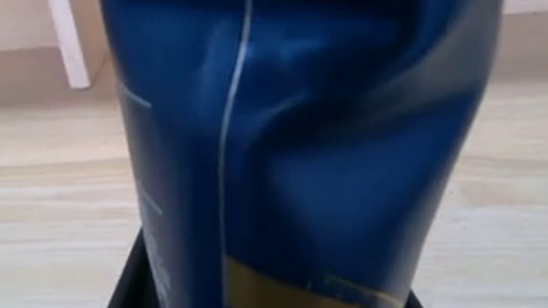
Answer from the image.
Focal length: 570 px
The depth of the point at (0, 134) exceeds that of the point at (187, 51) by 380 mm.
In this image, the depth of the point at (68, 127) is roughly 431 mm.
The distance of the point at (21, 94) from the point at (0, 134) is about 68 mm.
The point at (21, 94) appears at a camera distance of 487 mm.
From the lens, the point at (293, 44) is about 49 mm away.
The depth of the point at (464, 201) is 338 mm.
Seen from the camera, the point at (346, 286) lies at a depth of 59 mm.
